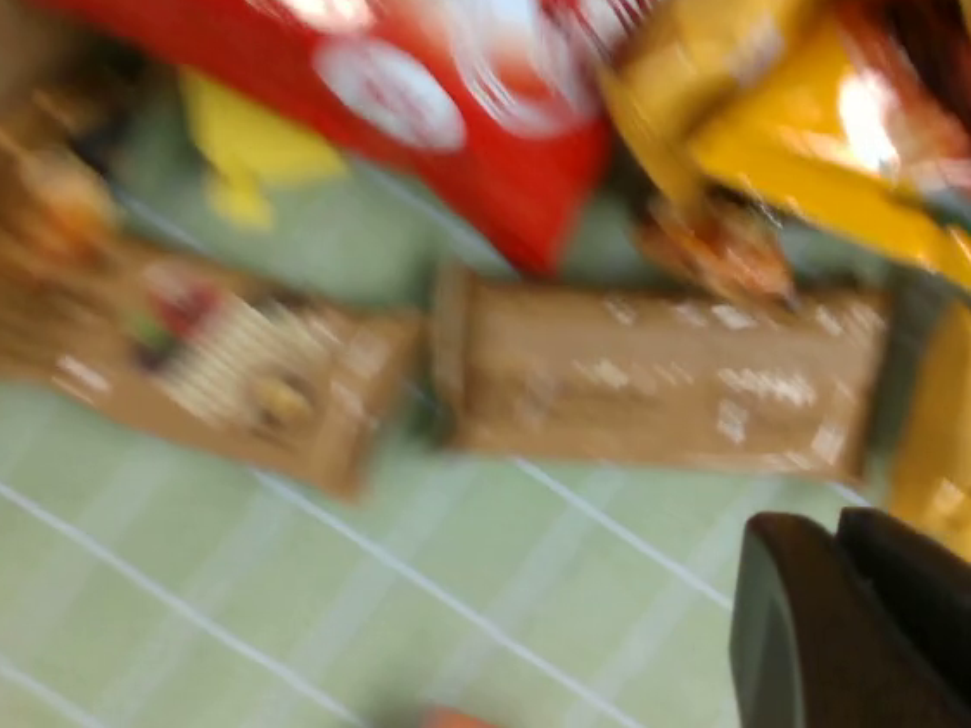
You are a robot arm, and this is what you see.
**Question:** the brown snack bar at (546, 372), width
Measure in meters. A rough figure will do.
**Answer:** 0.05 m wide.

**Question:** How much length does the brown snack bar at (546, 372) have? Measure in meters. A rough figure will do.
**Answer:** Around 0.12 m long.

**Question:** what depth is the brown snack bar at (546, 372) at
Measure in meters. A rough figure will do.
**Answer:** I'd say 0.28 m.

**Question:** how far is it the brown snack bar at (546, 372) to the red chip bag at (380, 19)
Measure in meters. A rough figure will do.
**Answer:** roughly 0.11 m

